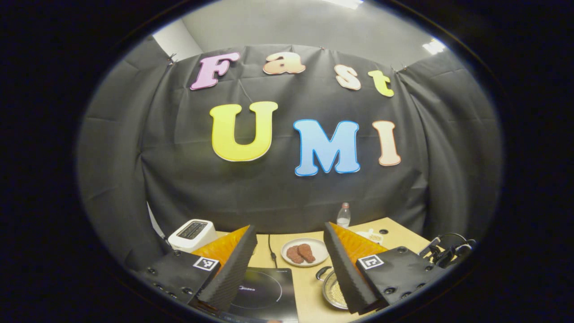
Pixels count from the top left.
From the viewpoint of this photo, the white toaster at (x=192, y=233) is 363 millimeters away.
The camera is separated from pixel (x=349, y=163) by 649 millimeters.
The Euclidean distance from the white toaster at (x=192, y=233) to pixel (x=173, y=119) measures 658 millimeters.
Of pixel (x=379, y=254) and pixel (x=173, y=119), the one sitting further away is pixel (x=173, y=119).
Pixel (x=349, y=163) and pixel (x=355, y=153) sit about 64 millimeters from each other.
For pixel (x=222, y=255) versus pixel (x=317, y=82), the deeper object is pixel (x=317, y=82).
